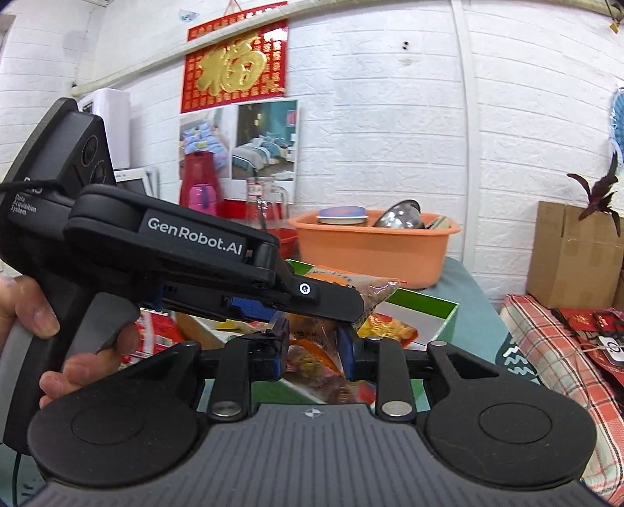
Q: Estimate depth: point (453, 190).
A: About 65.2 centimeters
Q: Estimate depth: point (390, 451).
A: About 4.3 centimeters
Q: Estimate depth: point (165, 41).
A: About 71.8 centimeters
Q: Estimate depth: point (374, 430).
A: About 4.9 centimeters
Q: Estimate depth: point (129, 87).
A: About 79.9 centimeters
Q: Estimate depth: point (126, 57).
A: About 76.9 centimeters
